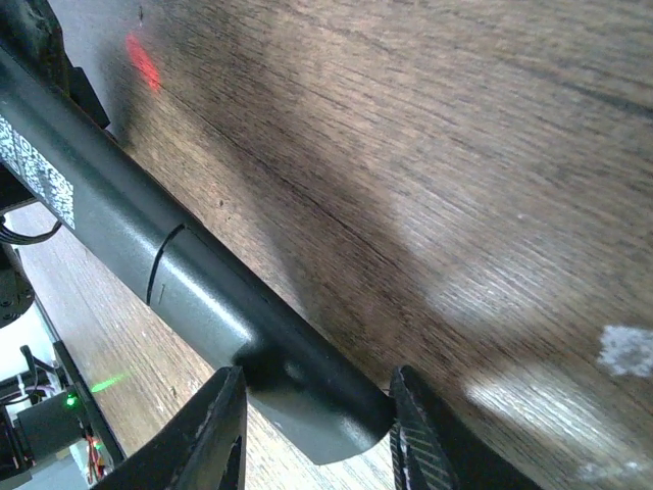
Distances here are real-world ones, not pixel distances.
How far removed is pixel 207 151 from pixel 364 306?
0.075m

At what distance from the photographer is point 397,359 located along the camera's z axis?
3.78 inches

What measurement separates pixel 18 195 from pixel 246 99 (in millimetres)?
98

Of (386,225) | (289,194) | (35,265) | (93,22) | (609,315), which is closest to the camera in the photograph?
(609,315)

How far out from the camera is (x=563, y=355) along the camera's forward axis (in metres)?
0.068

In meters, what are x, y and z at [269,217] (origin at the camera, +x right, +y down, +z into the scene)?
(-0.016, -0.008, 0.117)

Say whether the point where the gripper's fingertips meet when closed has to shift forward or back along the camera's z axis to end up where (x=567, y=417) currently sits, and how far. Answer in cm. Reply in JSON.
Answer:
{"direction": "back", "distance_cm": 2.5}

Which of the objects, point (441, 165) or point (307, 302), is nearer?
point (441, 165)

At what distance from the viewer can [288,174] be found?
0.347ft

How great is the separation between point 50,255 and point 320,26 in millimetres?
433

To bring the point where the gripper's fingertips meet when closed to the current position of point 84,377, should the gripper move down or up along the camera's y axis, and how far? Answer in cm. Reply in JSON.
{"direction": "down", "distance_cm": 12.3}

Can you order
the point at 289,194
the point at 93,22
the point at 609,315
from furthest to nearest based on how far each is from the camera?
the point at 93,22, the point at 289,194, the point at 609,315

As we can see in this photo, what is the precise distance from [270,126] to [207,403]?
0.069 metres

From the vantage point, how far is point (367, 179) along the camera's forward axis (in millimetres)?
87

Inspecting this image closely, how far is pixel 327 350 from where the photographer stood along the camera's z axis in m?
0.089

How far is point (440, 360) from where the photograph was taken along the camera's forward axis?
8.7cm

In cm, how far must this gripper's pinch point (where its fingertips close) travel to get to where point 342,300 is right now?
2.2

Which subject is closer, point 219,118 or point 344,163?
point 344,163

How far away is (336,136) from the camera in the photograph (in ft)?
0.297

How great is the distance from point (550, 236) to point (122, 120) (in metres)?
0.177

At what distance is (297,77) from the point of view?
0.094 meters

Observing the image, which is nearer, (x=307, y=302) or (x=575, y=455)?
(x=575, y=455)

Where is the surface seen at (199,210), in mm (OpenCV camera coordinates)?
(-46, -13, 147)

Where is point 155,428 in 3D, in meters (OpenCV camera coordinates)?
(-0.124, 0.134, 0.289)

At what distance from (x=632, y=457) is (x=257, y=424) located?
0.426 feet

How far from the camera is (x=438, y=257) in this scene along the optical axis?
0.080m

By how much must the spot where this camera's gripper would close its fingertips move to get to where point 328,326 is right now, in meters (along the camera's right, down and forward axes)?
(-0.001, -0.012, 0.016)
